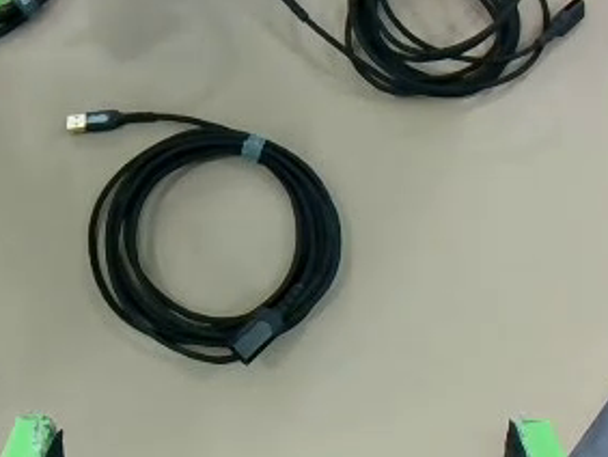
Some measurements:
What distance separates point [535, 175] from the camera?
19 in
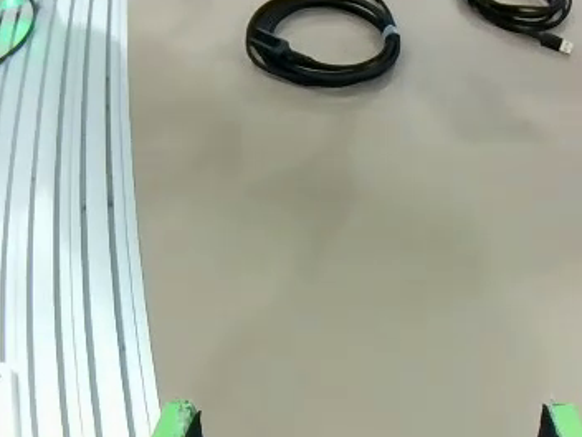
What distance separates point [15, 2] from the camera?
33 in
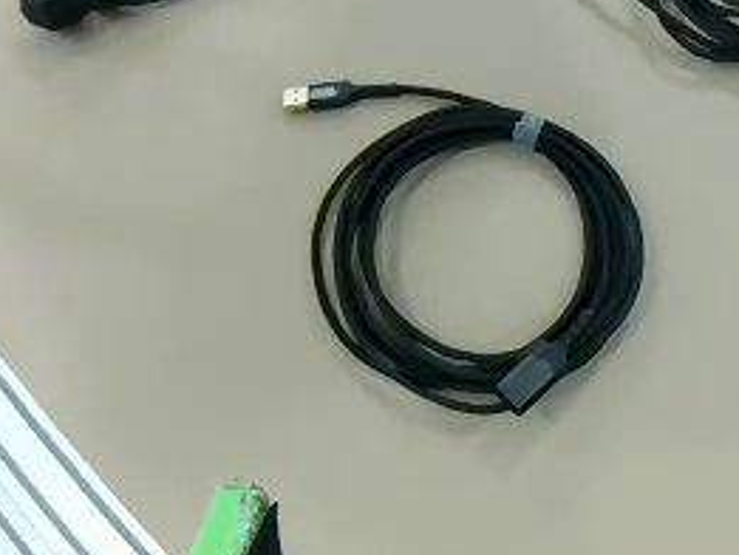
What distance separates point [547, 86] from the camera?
19 in
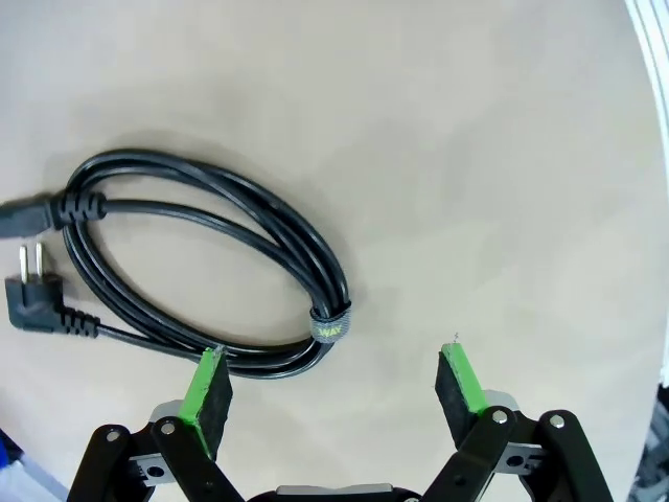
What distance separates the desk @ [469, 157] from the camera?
6 in
